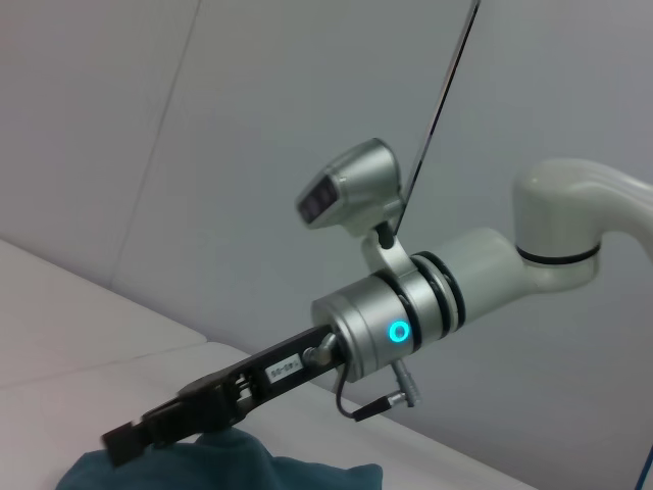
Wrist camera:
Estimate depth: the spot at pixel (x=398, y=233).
30.9 inches
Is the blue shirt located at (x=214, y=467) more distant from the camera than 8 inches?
yes
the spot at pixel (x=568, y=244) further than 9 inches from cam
yes
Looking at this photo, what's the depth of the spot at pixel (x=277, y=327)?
33.3 inches
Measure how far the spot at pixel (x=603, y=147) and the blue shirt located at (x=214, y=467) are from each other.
21.3 inches
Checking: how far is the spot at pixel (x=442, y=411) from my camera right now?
30.5 inches
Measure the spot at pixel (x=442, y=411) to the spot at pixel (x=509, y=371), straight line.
3.9 inches
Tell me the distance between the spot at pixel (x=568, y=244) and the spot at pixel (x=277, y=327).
19.3 inches
